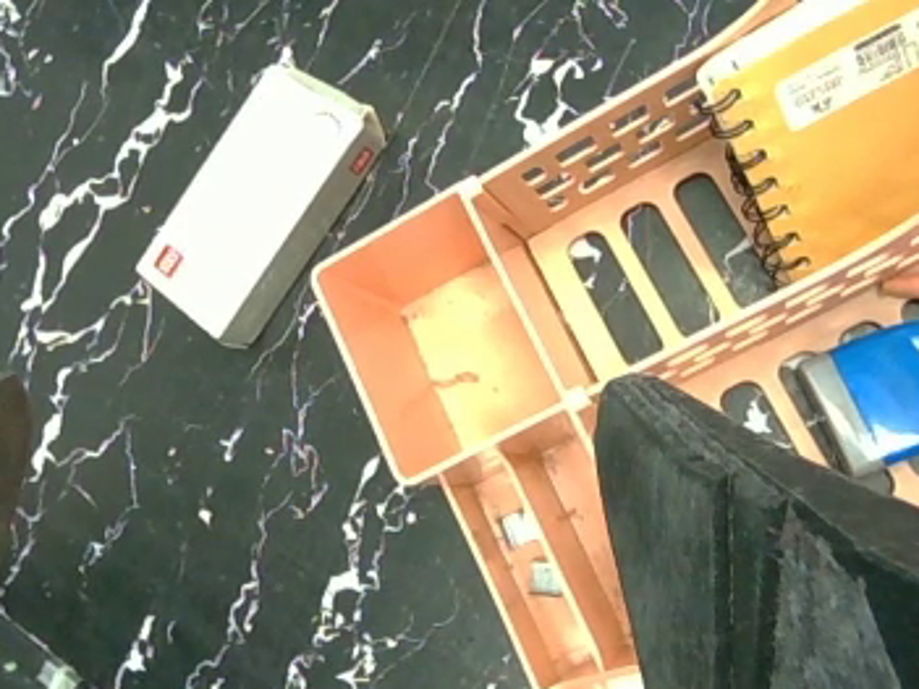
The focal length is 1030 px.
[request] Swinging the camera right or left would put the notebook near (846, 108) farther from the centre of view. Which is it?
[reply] left
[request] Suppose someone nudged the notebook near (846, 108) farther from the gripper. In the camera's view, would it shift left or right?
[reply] right
